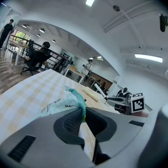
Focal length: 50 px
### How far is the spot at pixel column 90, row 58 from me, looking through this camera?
501.8 centimetres

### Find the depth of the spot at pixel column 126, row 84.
272.9 centimetres

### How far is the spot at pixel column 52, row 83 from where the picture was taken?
36.9 centimetres

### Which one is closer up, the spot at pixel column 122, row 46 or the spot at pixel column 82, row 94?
the spot at pixel column 82, row 94

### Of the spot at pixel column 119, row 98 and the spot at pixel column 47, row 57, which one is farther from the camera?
the spot at pixel column 47, row 57

